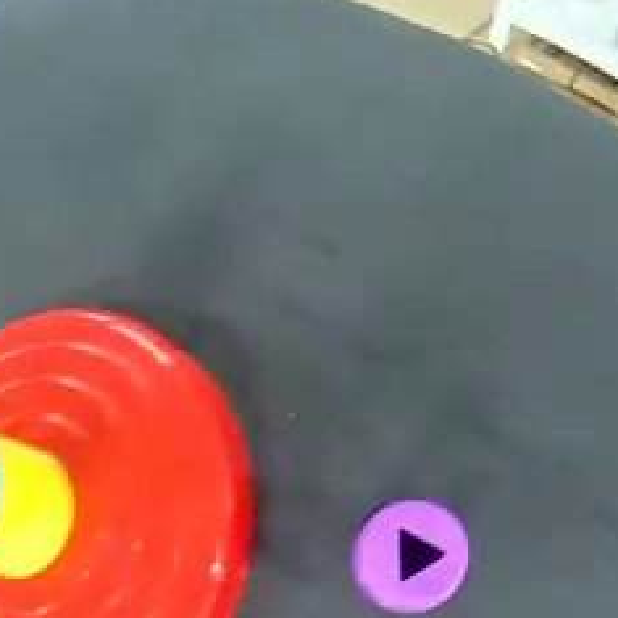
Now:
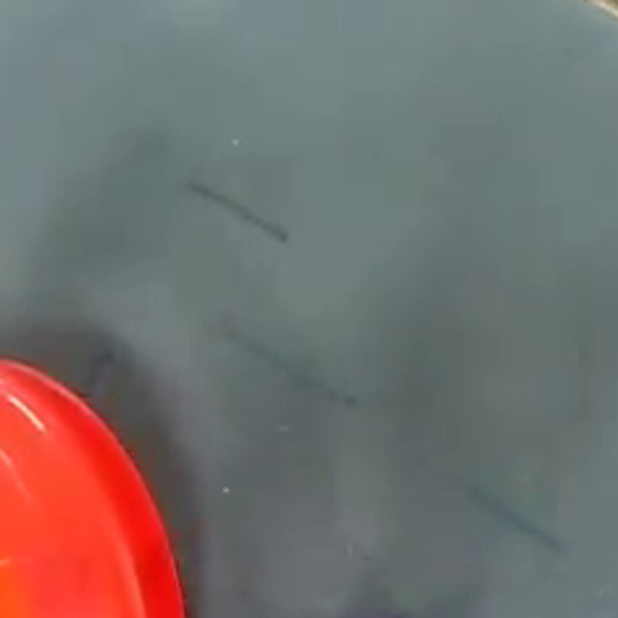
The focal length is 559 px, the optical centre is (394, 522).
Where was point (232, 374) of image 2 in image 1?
[301, 340]
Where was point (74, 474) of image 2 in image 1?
[189, 390]
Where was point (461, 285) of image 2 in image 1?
[458, 288]
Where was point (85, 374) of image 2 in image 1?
[190, 336]
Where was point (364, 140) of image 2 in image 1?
[391, 192]
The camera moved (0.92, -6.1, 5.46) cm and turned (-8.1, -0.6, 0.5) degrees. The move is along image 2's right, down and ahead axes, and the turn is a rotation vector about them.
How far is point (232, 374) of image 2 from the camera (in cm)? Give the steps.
Match in image 1: (301, 340)
Lens distortion: too large to triangulate
Depth ≈ 14.6 cm
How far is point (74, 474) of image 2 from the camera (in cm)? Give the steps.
Match in image 1: (189, 390)
Lens distortion: too large to triangulate
Depth ≈ 12.6 cm
